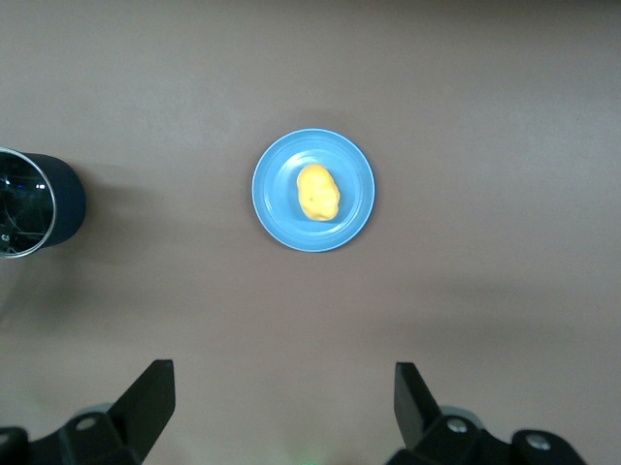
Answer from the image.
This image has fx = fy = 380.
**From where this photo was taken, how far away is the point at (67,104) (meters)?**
0.625 meters

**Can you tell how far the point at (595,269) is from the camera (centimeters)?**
61.8 centimeters

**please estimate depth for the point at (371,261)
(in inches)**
25.0 inches

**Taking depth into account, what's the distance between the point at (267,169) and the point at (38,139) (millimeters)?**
401 millimeters

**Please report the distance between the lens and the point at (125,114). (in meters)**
0.623 meters

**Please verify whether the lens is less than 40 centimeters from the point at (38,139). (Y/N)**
N

